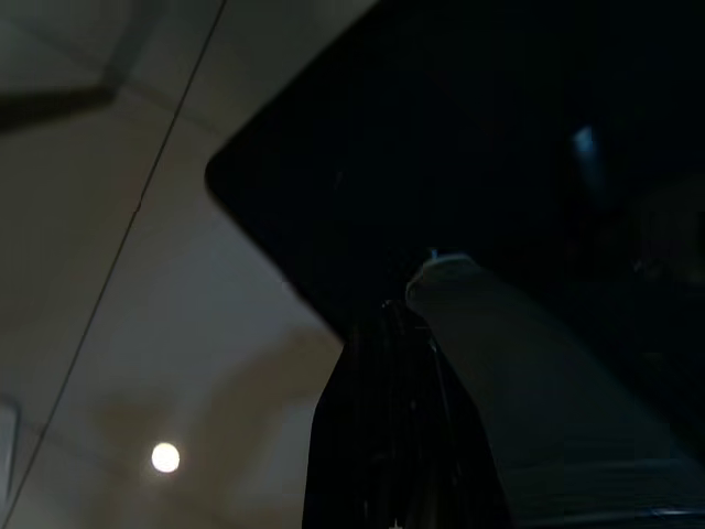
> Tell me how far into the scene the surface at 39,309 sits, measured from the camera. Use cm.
~83.3 centimeters
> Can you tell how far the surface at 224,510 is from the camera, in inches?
~33.5 inches
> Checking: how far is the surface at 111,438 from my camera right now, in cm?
~84.3 centimeters
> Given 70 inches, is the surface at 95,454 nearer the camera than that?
yep
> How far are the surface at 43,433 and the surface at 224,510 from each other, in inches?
~15.0 inches
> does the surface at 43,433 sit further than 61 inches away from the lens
nope
